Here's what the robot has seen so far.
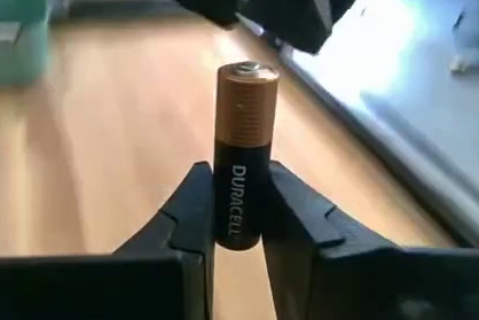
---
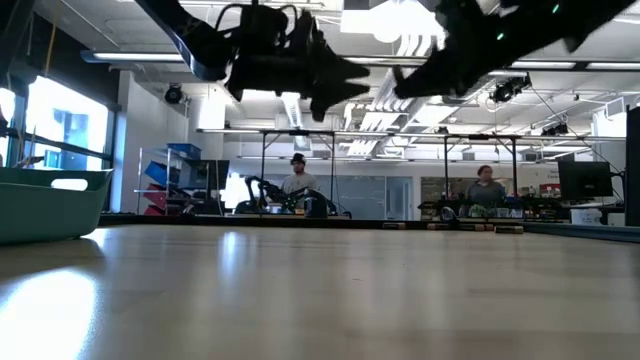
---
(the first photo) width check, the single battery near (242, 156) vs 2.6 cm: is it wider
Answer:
no
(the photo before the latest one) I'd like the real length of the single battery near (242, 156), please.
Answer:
About 4.9 cm.
